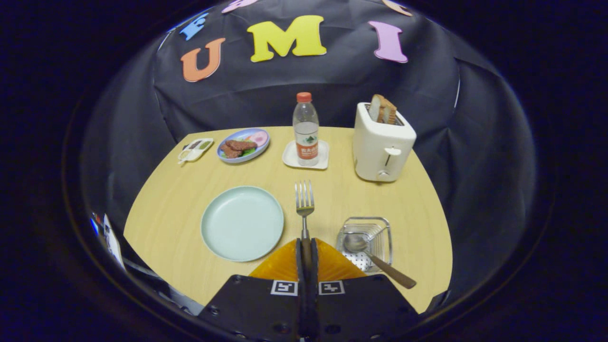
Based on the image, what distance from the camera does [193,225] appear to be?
1.009 ft

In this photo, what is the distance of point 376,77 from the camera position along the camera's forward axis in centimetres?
49.6

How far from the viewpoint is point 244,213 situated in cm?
33.8

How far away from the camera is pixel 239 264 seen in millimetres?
244

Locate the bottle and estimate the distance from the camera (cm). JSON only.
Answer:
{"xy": [306, 129], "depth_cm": 35.0}

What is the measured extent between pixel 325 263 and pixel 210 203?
35.9cm

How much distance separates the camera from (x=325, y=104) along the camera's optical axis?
0.647m

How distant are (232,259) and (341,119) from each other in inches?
29.94

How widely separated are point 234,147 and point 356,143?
1.327 ft

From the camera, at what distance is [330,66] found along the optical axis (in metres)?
0.491

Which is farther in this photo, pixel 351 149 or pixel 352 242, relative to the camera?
pixel 351 149

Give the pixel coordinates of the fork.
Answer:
(305, 205)

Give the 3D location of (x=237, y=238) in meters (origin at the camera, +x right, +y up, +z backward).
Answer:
(-0.159, -0.160, -0.288)

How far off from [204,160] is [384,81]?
874mm

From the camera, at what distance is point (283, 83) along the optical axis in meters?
0.575

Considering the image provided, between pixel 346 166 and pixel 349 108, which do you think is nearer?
pixel 346 166

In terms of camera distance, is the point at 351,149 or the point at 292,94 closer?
the point at 351,149

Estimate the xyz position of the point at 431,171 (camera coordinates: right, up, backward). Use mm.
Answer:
(759, 32, -720)

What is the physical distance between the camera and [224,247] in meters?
0.267
